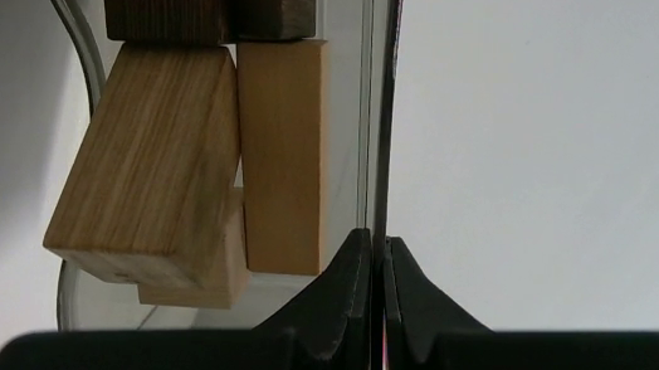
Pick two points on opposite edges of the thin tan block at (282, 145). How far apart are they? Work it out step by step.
Actual size ≈ 6.4 cm
Edge pixels: (282, 44), (282, 272)
Size in pixels = 272 - 44 = 228 px
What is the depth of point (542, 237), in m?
0.724
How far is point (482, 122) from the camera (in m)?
0.670
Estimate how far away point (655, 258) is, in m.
0.698
